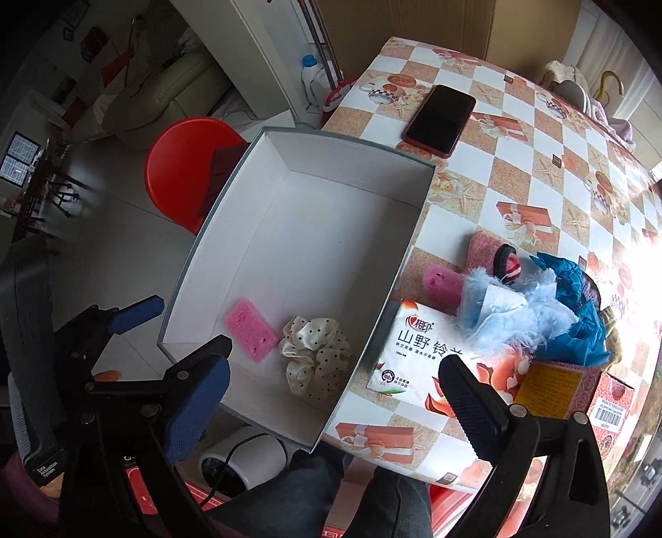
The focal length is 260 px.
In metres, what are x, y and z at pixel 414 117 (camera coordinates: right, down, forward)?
(0.125, -0.255, 0.320)

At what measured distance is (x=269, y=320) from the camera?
30.9 cm

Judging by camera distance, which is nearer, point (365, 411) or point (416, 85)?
point (365, 411)

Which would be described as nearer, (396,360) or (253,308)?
(396,360)

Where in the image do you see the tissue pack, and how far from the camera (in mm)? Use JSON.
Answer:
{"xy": [418, 352], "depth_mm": 212}

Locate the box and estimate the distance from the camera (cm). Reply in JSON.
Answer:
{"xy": [298, 244], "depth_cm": 31.9}

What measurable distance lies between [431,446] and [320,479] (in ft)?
0.754

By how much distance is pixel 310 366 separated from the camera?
0.870 feet

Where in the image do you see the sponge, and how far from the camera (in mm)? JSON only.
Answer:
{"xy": [249, 331], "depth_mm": 292}

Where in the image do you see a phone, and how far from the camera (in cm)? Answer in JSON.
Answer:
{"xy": [441, 120], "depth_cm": 30.1}

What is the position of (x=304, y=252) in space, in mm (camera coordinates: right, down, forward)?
(-36, -38, 315)

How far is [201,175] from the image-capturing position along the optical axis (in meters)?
0.615

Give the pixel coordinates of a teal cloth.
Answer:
(579, 315)

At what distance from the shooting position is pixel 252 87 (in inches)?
33.00

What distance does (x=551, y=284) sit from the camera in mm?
183

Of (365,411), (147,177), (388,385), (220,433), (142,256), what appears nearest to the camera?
(388,385)

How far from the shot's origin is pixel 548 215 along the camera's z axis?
256mm

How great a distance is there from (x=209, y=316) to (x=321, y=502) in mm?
342

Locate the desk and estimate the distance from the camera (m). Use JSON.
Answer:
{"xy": [517, 166], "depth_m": 0.275}

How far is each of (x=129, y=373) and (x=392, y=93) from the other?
1711 millimetres

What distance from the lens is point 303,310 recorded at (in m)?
0.303

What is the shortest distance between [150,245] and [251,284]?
1.214 meters

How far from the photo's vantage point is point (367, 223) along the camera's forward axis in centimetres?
30.5
